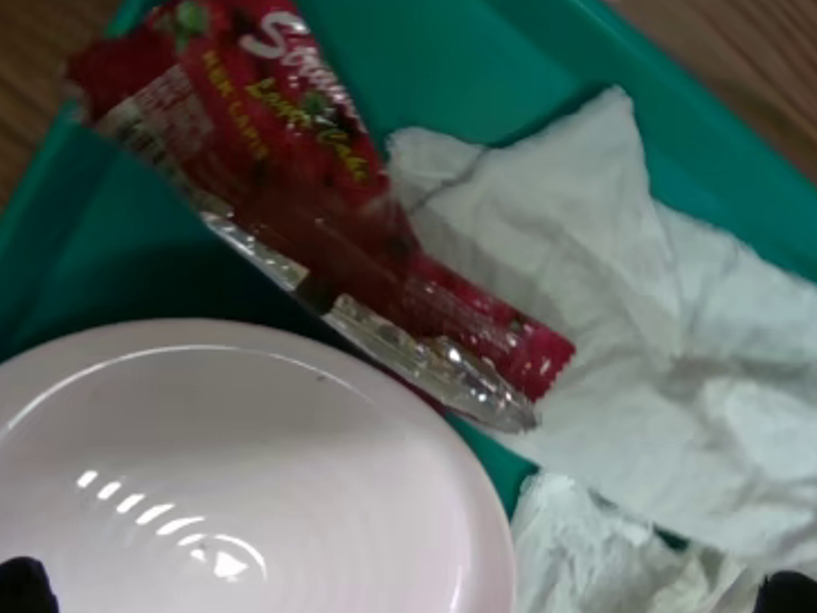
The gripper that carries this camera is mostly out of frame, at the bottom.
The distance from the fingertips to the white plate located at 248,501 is 5.4 in.
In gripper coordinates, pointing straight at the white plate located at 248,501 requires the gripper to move down.
